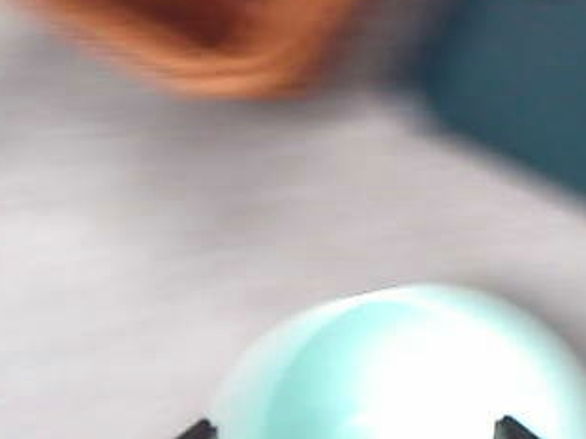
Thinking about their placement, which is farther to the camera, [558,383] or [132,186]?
[132,186]

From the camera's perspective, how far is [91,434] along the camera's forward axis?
371 millimetres

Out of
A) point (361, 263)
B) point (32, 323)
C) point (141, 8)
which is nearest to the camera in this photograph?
point (361, 263)

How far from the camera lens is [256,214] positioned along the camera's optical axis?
382 mm

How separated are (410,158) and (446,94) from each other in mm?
32

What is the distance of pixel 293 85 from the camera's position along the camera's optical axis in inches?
15.38

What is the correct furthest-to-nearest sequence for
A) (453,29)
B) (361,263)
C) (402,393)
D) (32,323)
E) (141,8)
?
1. (141,8)
2. (32,323)
3. (453,29)
4. (361,263)
5. (402,393)

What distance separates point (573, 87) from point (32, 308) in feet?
0.87

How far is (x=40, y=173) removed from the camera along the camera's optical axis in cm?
43.9

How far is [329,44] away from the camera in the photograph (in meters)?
0.40

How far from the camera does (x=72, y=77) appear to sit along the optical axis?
45.6 centimetres

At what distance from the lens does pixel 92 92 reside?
446 mm

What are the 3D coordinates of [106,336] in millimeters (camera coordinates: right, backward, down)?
(-84, -387, 53)

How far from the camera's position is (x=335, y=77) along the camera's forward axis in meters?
0.39

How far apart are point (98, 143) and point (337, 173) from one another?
0.431 feet

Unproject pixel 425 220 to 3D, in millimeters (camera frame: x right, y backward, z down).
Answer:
(55, -349, 0)

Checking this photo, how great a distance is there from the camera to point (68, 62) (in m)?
0.46

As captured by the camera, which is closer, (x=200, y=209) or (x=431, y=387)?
(x=431, y=387)

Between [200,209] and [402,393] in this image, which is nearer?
[402,393]

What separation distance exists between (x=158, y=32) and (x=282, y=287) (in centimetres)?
15.4

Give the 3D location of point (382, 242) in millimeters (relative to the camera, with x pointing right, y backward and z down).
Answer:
(37, -353, 10)

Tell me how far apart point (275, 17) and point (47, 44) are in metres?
0.18

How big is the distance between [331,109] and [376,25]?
0.05m
